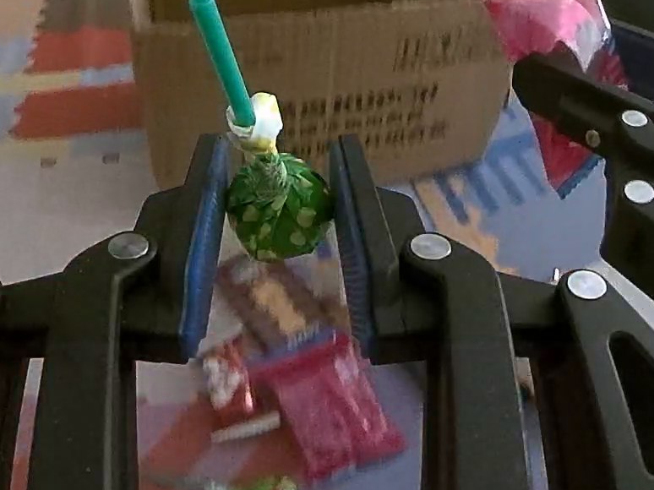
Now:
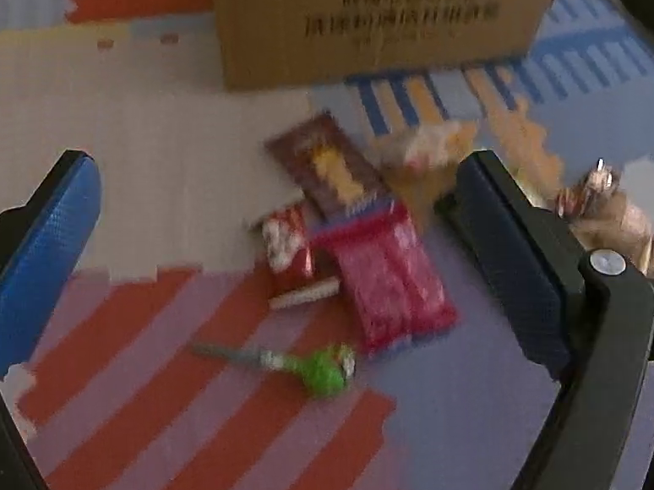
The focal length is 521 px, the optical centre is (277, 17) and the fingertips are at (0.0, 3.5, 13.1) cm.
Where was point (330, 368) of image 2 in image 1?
out of view
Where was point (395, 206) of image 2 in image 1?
[336, 337]
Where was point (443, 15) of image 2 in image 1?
[385, 139]
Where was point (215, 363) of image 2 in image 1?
[162, 489]
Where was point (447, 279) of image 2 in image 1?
[390, 408]
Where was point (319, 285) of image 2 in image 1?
[260, 420]
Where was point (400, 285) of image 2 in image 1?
[342, 417]
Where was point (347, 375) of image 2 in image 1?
out of view
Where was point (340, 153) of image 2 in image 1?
[280, 283]
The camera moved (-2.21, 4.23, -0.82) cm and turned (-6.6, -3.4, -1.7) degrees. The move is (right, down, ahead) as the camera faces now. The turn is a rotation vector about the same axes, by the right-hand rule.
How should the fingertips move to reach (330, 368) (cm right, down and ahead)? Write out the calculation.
Same point in image 1: out of view, so can't triangulate
Depth by eye ≈ 18.6 cm
Right of the camera ≈ 2.3 cm
Down from the camera ≈ 15.1 cm
Offset = (right, down, depth) − fingertips = (2.3, 15.1, 18.6) − (0.0, 3.5, 13.1) = (2.3, 11.6, 5.5) cm
Between the fingers? no
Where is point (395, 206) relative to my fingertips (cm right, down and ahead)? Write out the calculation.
Same point in image 1: (336, 337)
Lens distortion: too large to triangulate
Depth by eye ≈ 26.5 cm
Right of the camera ≈ 6.4 cm
Down from the camera ≈ 10.3 cm
Offset = (right, down, depth) − fingertips = (6.4, 10.3, 26.5) − (0.0, 3.5, 13.1) = (6.4, 6.8, 13.4) cm
Between the fingers? no
